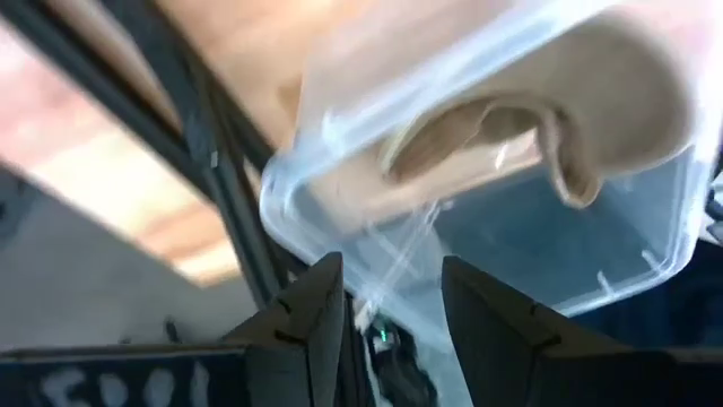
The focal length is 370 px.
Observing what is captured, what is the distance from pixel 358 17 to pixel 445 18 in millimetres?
61

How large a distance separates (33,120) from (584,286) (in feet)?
1.446

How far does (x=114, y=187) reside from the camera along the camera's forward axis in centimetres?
32.3

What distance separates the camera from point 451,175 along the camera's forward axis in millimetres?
369

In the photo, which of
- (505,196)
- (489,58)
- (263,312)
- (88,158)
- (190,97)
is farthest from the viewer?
(505,196)

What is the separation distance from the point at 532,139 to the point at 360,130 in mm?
262

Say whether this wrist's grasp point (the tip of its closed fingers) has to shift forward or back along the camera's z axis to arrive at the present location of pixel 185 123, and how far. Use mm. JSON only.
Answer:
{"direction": "forward", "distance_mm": 119}

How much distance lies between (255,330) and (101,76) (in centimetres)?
25.4

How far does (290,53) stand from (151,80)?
0.099 metres

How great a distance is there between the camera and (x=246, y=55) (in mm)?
257

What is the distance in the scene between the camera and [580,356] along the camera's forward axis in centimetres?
5.0

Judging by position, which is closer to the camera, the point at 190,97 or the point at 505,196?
the point at 190,97

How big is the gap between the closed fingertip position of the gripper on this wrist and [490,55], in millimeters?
80

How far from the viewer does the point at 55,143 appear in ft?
0.920

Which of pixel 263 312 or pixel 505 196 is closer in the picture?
pixel 263 312

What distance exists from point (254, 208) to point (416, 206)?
20.1 centimetres

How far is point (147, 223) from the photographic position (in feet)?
1.188

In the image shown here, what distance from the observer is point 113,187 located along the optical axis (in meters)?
0.322

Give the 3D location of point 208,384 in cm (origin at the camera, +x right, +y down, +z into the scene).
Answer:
(-1.6, 1.8, 3.7)

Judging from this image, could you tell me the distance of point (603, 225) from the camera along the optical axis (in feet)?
1.040

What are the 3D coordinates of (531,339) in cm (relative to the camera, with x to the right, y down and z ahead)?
(2.8, 2.2, 6.2)

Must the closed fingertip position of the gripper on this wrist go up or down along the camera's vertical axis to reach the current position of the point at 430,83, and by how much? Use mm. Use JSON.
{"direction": "up", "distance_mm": 65}

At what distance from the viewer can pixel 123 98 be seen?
0.250 metres

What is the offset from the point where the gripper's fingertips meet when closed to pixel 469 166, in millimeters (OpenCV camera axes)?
(94, -61, 254)

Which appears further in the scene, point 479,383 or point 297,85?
point 297,85

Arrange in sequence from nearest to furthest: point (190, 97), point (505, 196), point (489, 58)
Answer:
1. point (489, 58)
2. point (190, 97)
3. point (505, 196)

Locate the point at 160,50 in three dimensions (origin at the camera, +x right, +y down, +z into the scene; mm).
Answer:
(-125, -97, 223)
